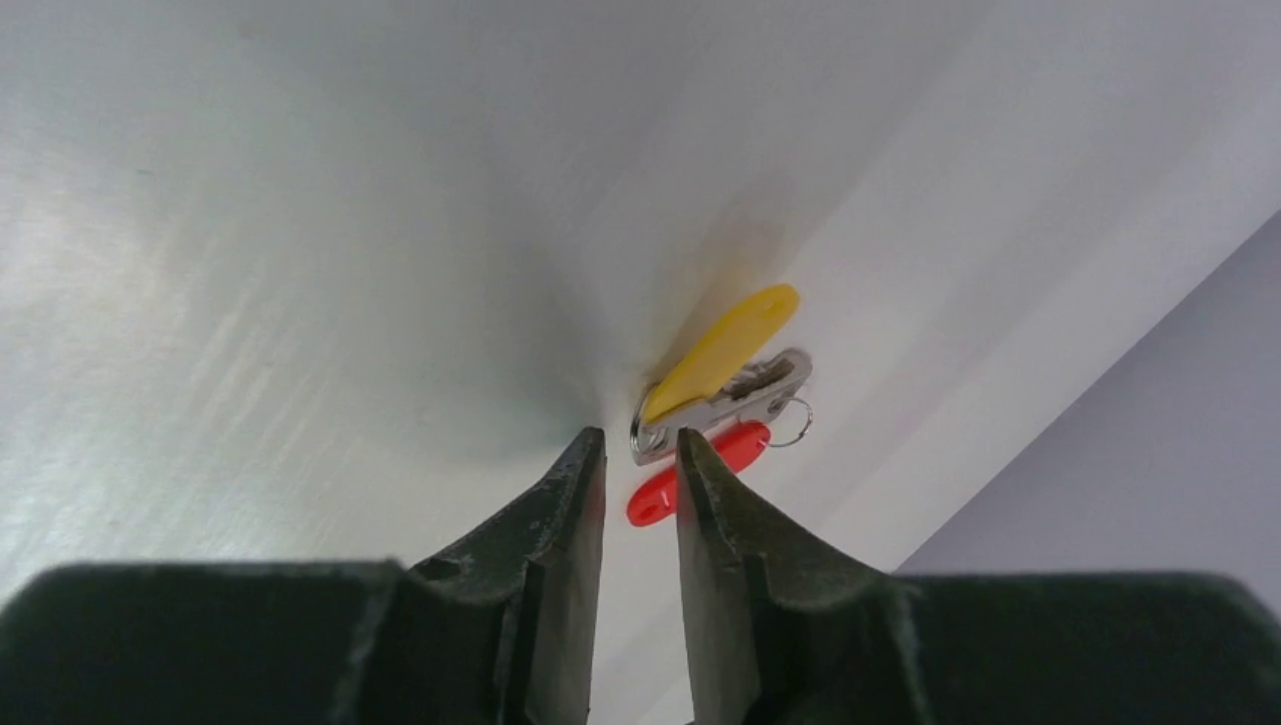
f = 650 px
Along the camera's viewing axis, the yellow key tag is 153 mm out.
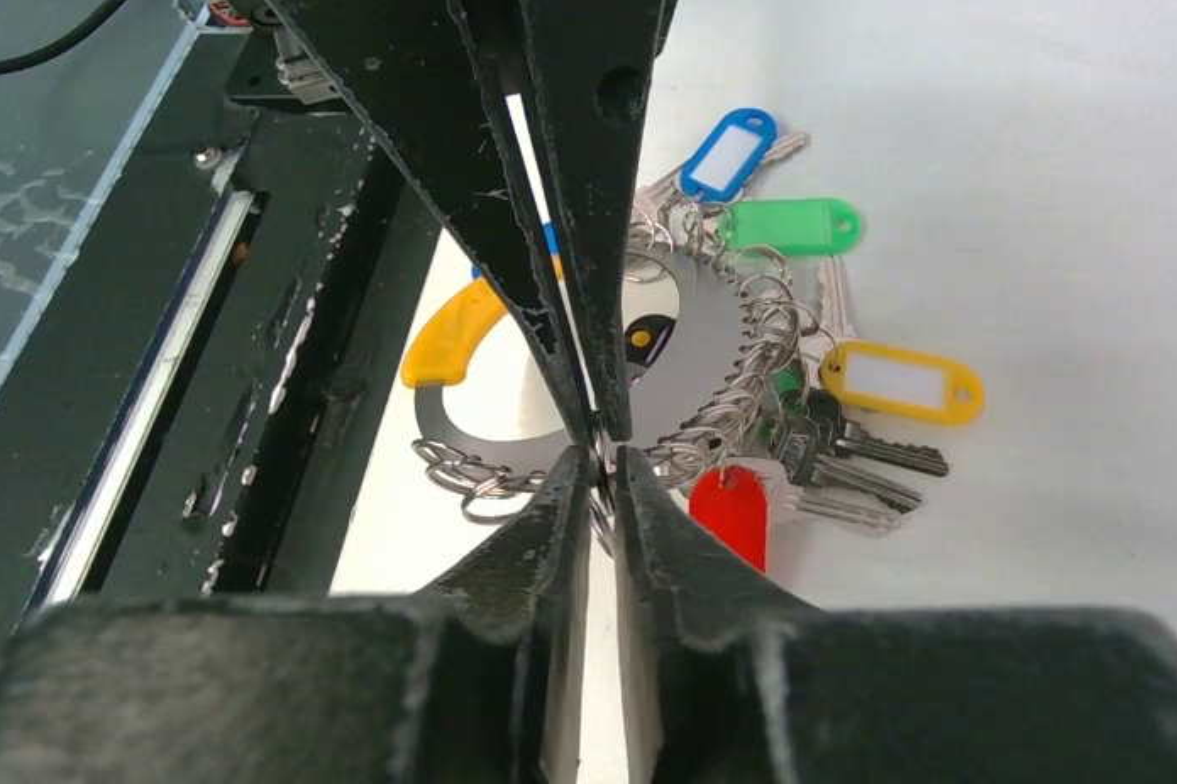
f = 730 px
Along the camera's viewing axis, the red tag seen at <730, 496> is 201 mm out.
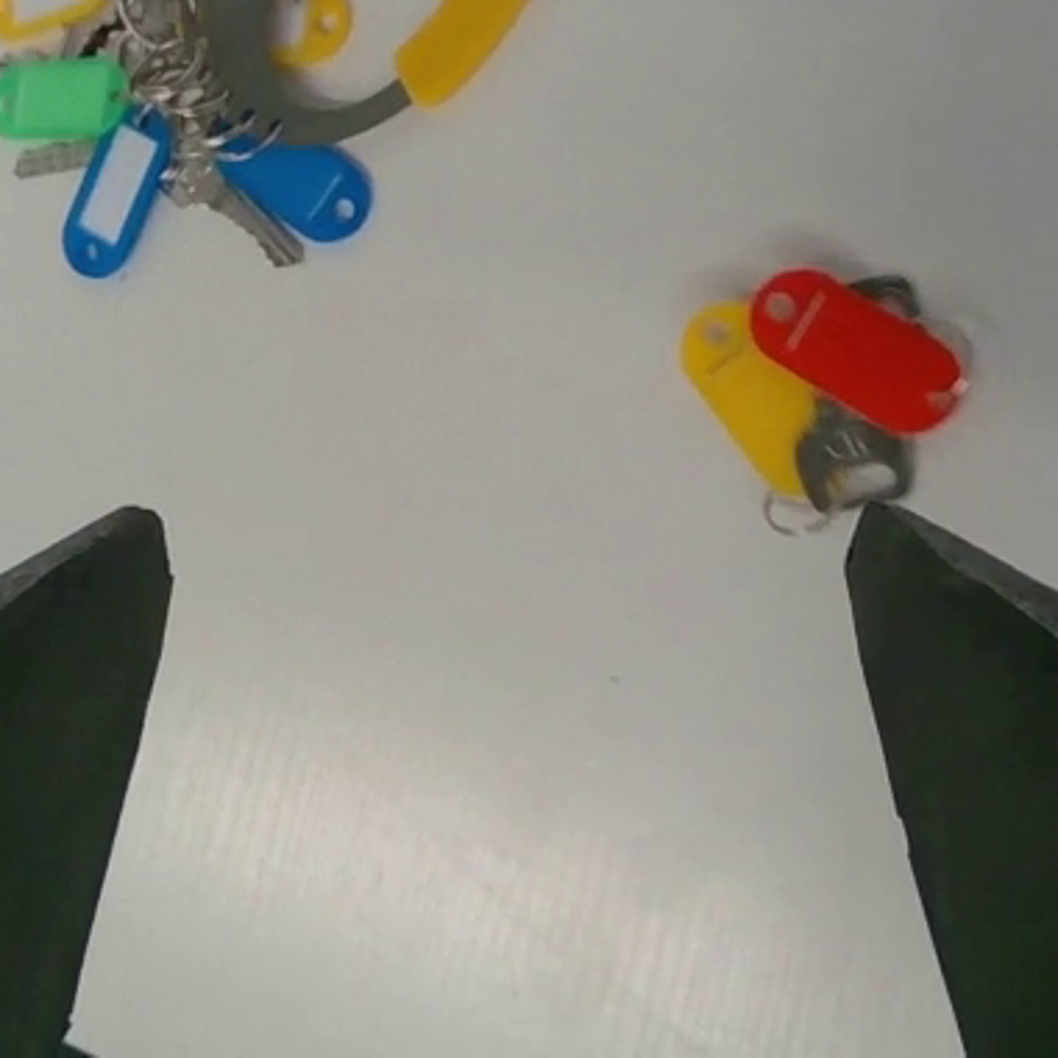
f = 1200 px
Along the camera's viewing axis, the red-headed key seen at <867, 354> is 256 mm out.
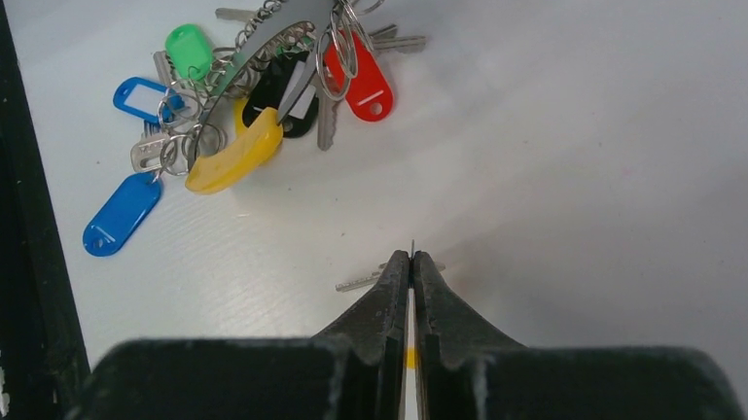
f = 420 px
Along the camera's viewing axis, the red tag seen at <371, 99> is 205 mm out.
